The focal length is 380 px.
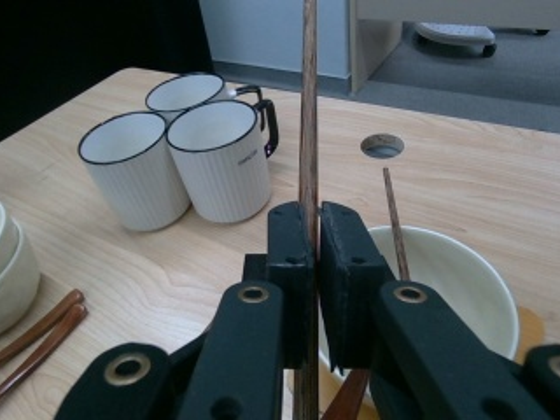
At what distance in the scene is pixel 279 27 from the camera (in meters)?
1.692

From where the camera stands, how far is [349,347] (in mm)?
79

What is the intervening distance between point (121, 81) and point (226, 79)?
1416 millimetres

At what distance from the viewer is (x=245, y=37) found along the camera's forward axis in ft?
5.980

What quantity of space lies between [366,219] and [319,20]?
1.437m

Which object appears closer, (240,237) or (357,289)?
(357,289)

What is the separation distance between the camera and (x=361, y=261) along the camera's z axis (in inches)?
3.04

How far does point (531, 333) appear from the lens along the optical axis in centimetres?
26.6

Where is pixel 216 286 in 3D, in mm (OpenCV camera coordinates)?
(-57, 68, 337)

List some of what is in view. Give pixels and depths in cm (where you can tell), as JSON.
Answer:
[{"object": "dark wooden chopstick", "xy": [308, 105]}, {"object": "white bowl", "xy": [468, 289], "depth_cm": 24.9}]

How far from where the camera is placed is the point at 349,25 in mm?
1511

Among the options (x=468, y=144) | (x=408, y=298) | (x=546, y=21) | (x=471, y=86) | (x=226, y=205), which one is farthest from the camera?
(x=471, y=86)

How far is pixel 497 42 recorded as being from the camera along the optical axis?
72.74 inches

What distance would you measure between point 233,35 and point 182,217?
5.526ft

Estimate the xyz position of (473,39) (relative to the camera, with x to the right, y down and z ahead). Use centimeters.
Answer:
(88.5, -78.1, 173.3)

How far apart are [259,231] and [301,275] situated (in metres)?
0.301

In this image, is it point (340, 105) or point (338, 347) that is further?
point (340, 105)

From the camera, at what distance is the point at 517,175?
381 mm
